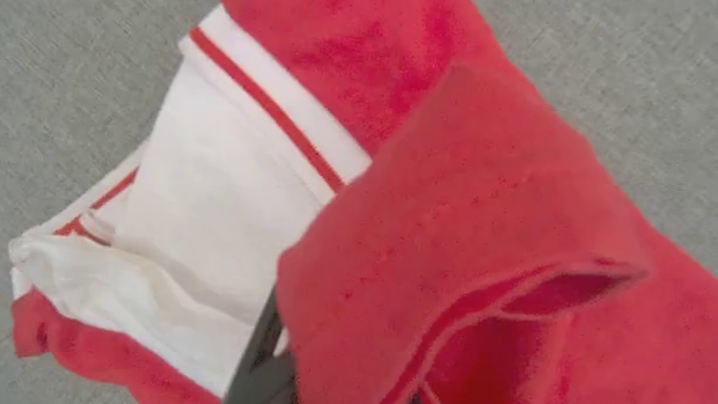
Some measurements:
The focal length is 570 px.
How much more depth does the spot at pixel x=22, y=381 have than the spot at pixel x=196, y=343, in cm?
4 cm
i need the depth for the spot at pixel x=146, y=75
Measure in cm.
18 cm
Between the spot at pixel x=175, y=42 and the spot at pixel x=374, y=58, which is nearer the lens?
The spot at pixel x=374, y=58
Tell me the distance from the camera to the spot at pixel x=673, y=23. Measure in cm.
17 cm
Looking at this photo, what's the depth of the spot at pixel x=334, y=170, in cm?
15 cm
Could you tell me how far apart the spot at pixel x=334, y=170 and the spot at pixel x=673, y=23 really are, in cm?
10 cm
